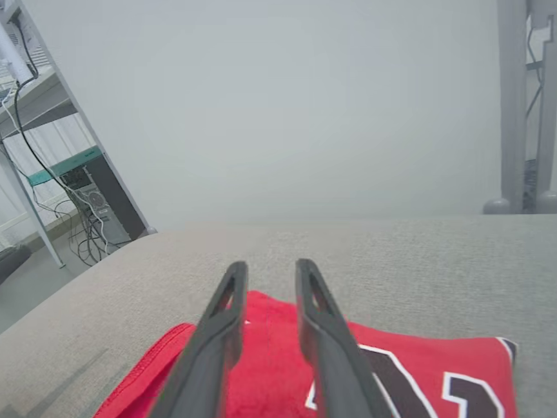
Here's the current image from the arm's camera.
Compute the depth of the surface at (x=132, y=416) in camera coordinates. 168 mm.
From where the camera is, is the garment near (x=271, y=396) the more distant one compared to the surface at (x=553, y=208)? No.
How far is the surface at (x=100, y=191) from me, looking through this camera? 1400 mm.
Give me the depth of the surface at (x=109, y=126). 928 mm.
Quick one: the surface at (x=448, y=200) or the surface at (x=274, y=403), which is farther out from the camera? The surface at (x=448, y=200).
So how far away from us is the surface at (x=502, y=251) in this picture? 263 mm.
